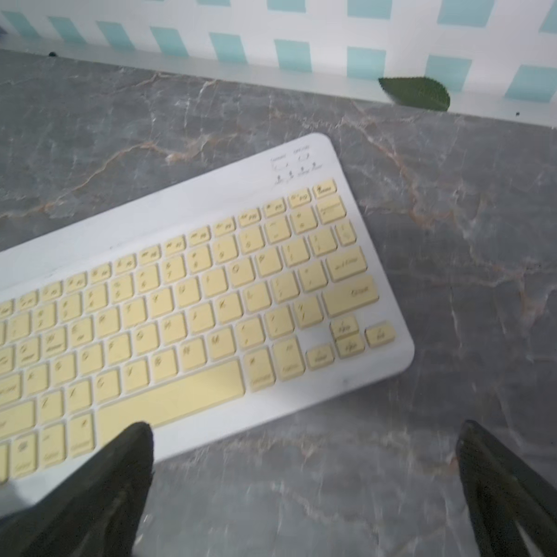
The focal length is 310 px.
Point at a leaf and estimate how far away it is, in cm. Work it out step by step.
Position in the image: (412, 91)
Endpoints: (381, 87), (450, 96)
Size in pixels = √((450 − 381)² + (96 − 87)²) = 70 px
Real size ≈ 5.3 cm
Depth = focal length × real size ÷ size in pixels = 310 × 5.3 ÷ 70 = 23.5 cm
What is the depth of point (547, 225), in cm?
17.7
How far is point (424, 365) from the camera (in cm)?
16.2
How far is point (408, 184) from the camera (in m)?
0.197
